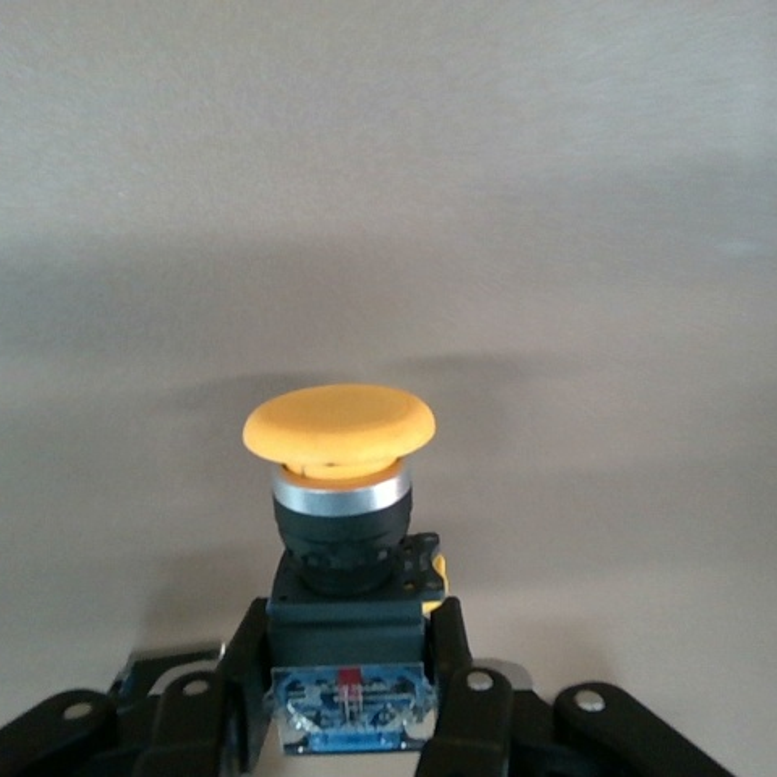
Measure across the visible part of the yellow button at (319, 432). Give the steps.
Physical size ≈ 3.9 cm
Edges: (243, 432), (434, 432)
Apparent size = 434 - 243 = 191 px
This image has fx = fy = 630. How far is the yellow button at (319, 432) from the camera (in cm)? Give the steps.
Depth = focal length × physical size / apparent size = 630 × 3.9 / 191 = 12.9 cm
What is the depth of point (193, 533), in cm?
20.1
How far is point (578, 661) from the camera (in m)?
0.221
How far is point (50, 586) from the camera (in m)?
0.206
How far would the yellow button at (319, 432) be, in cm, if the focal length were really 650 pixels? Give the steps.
Depth = focal length × physical size / apparent size = 650 × 3.9 / 191 = 13.3 cm
